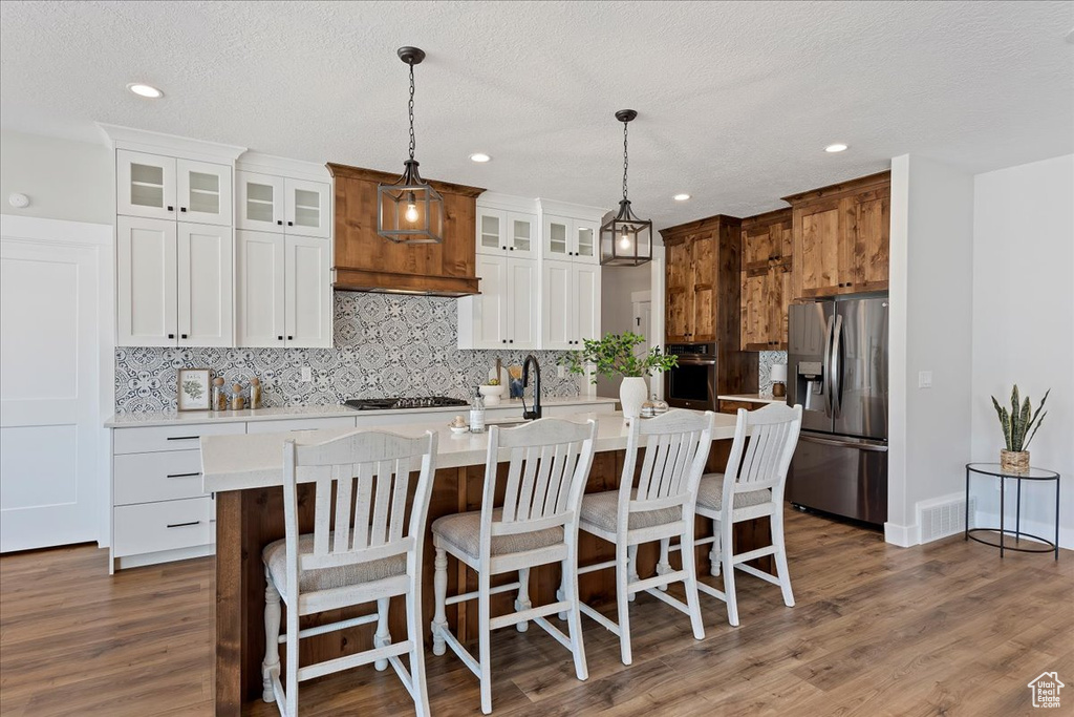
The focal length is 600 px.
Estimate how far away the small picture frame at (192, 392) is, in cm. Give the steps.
Endpoints: (194, 368), (194, 411)
Actual size ≈ 29.7 cm
Apparent size = 411 - 368 = 43 px
Depth = focal length × actual size / apparent size = 600 × 29.7 / 43 = 414.4 cm
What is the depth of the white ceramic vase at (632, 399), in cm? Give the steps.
Endpoints: (631, 376), (631, 420)
Actual size ≈ 24.3 cm
Apparent size = 420 - 376 = 44 px
Depth = focal length × actual size / apparent size = 600 × 24.3 / 44 = 331.4 cm
